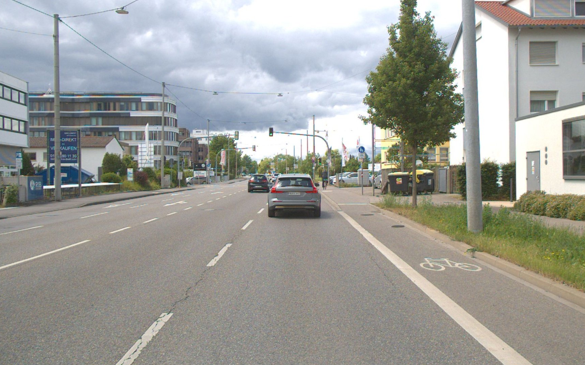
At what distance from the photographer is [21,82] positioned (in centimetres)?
6964

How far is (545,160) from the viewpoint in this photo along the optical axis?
72.6 feet

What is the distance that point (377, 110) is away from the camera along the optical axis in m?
22.2

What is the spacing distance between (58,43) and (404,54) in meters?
20.3

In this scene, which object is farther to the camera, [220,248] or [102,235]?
[102,235]

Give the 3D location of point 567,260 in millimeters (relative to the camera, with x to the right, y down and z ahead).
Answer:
(4133, 1116, 8156)

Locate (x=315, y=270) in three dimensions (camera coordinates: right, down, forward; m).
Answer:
(0.36, 1.30, 8.46)

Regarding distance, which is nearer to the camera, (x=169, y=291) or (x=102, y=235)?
(x=169, y=291)

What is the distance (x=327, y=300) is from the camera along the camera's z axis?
670 centimetres

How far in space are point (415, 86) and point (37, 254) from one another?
1515 cm

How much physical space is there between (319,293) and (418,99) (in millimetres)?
14621

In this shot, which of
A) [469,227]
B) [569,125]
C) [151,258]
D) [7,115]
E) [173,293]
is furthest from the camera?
[7,115]

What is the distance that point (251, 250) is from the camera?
35.1 ft

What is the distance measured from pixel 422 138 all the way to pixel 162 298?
1643cm

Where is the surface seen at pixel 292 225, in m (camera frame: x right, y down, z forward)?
(-0.01, 1.19, 15.79)

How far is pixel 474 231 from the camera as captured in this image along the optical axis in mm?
12394

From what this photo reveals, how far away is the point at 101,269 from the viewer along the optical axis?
8.35 metres

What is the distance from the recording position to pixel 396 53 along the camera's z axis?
71.7 feet

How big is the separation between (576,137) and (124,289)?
761 inches

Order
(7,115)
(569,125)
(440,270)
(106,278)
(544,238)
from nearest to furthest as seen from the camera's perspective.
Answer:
(106,278) < (440,270) < (544,238) < (569,125) < (7,115)

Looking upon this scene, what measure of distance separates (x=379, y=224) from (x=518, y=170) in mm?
11696

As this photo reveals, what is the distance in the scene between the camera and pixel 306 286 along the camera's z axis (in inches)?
288

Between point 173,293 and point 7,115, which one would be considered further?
point 7,115
